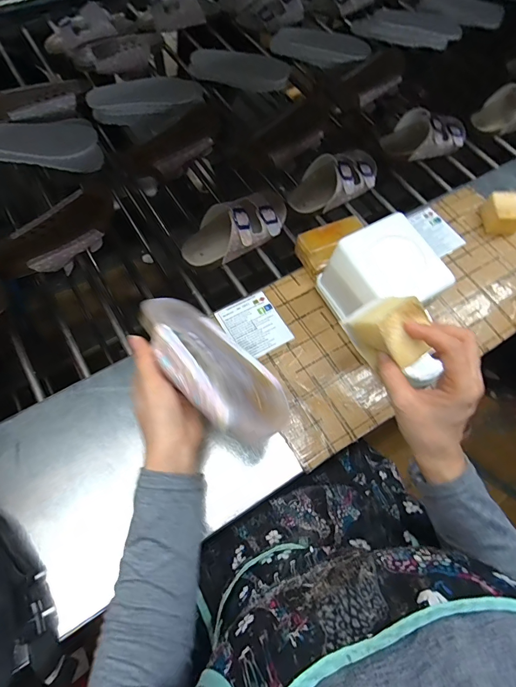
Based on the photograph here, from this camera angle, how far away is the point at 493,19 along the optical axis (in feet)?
3.18

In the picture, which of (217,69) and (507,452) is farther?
(507,452)

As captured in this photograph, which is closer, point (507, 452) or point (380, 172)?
point (380, 172)

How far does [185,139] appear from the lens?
2.188 feet

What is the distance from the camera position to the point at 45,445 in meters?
0.43

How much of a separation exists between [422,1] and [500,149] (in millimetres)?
518

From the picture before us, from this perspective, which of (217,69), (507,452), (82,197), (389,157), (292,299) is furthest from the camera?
(507,452)

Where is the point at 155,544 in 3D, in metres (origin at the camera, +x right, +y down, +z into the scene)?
(-0.084, 0.166, 0.305)

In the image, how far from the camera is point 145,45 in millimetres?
808

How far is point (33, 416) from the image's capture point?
1.441ft

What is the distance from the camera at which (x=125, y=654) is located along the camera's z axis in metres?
0.28

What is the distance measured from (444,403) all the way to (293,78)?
80.3 centimetres

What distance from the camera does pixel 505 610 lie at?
0.20 meters

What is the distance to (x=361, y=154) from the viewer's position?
0.67 meters

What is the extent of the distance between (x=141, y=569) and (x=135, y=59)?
95.5cm

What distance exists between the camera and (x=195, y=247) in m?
0.60

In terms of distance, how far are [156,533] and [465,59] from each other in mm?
1197

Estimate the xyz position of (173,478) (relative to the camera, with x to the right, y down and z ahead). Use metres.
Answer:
(-0.073, 0.117, 0.320)

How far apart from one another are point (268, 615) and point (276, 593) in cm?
1.6

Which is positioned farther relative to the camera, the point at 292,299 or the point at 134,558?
the point at 292,299

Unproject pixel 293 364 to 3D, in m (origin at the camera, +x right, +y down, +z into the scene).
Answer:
(0.046, 0.027, 0.474)

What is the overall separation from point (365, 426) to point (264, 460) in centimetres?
15.2

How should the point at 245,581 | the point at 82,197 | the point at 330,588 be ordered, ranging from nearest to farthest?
the point at 330,588 → the point at 245,581 → the point at 82,197
